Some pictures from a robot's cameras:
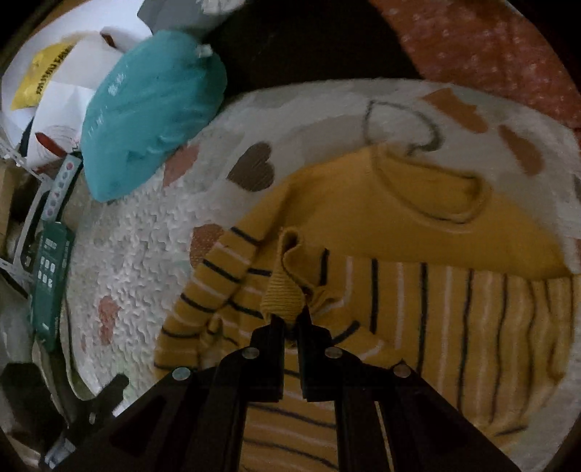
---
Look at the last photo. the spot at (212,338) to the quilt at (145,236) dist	228 millimeters
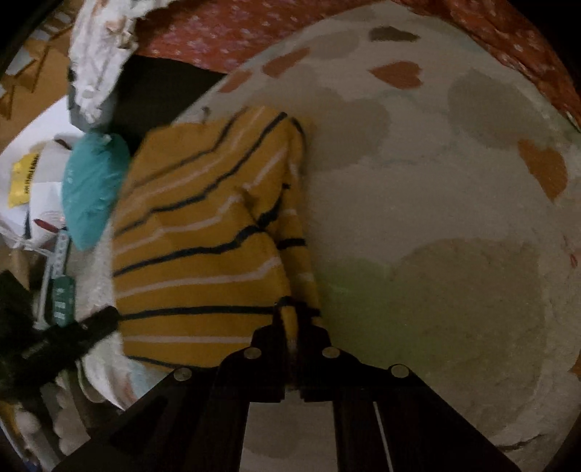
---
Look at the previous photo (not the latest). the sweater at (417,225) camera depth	180 millimeters
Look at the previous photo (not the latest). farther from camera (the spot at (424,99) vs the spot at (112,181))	The spot at (112,181)
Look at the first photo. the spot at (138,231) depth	342 millimeters
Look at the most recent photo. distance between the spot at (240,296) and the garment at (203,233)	50 millimeters
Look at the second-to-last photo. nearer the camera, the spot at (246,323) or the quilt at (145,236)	The spot at (246,323)
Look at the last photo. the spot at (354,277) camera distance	133 millimeters
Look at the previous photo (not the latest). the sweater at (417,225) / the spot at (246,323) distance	190 millimeters
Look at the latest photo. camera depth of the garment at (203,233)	143 millimeters
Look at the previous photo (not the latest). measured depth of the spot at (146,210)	350 millimeters
